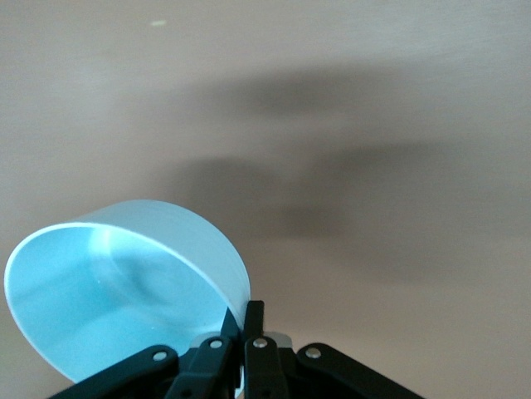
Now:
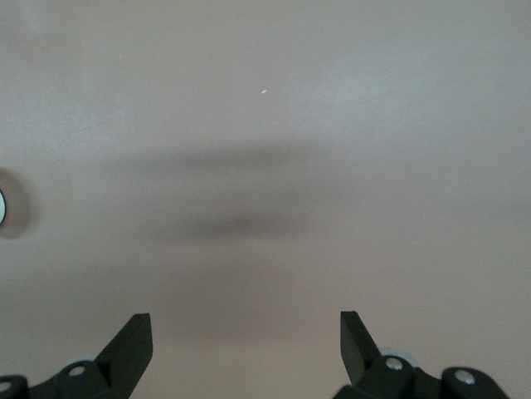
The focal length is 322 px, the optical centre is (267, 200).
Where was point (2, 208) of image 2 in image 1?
out of view
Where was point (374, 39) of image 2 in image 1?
out of view
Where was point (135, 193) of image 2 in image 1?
[35, 186]
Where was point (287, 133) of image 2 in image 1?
[206, 94]
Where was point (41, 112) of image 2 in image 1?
out of view
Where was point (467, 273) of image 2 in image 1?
[519, 328]
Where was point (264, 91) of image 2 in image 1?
[161, 24]
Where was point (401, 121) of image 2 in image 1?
[401, 61]
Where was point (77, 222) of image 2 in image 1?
out of view
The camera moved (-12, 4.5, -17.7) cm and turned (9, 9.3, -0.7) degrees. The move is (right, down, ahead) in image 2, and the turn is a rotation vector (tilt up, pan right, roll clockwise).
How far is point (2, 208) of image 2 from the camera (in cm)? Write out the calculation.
Same point in image 1: out of view, so can't triangulate
Estimated depth ≈ 52.2 cm
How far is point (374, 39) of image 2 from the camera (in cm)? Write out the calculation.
Same point in image 1: out of view, so can't triangulate
Estimated depth ≈ 40.0 cm
